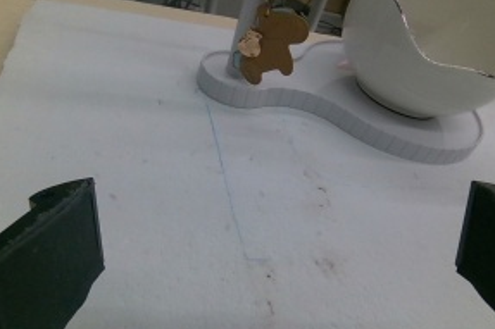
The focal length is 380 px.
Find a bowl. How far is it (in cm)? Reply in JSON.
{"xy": [440, 45], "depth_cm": 33.1}
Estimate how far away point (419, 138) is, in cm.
28.2
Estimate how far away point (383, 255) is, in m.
0.207
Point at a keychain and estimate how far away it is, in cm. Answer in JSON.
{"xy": [280, 30], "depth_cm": 23.7}
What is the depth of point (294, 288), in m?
0.177
